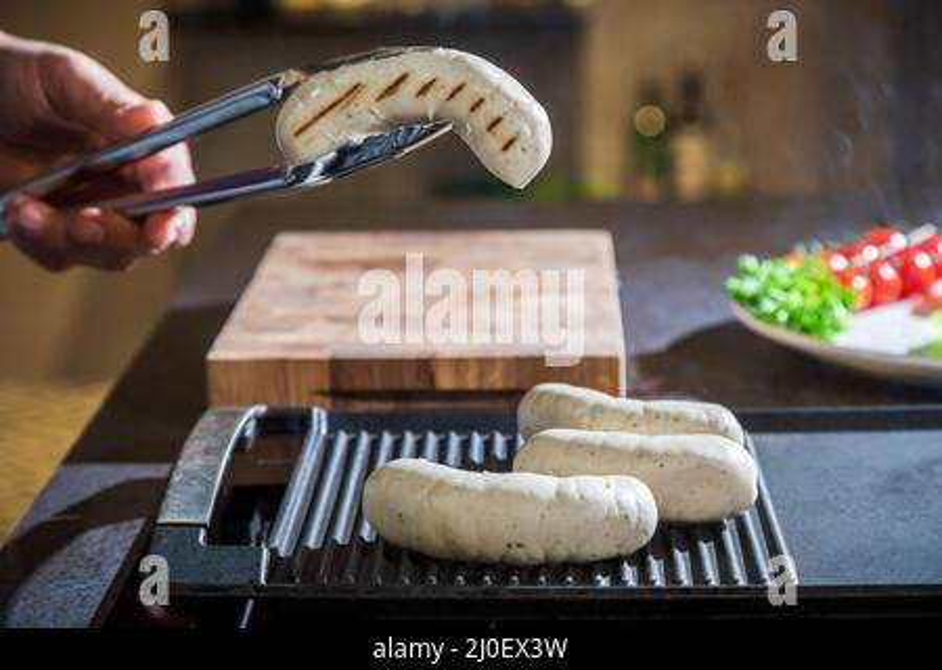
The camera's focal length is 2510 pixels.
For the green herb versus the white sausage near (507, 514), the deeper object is the green herb.
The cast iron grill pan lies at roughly 1.11 metres from the camera.
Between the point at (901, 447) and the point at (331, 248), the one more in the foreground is the point at (901, 447).
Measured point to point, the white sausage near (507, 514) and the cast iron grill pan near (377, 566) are 0.06 metres apart.
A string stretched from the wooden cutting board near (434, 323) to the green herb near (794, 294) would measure 0.21 metres.
